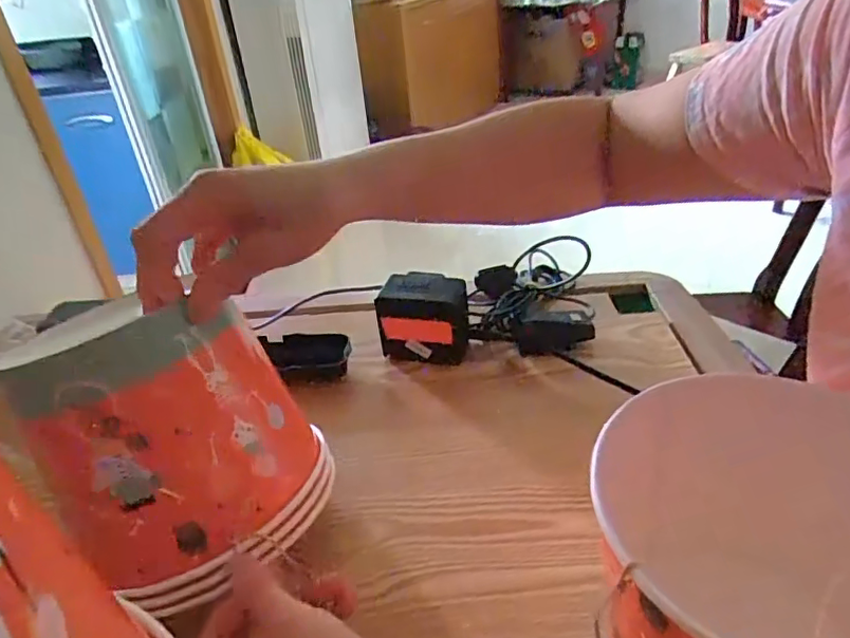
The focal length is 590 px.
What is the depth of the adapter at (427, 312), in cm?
56.0
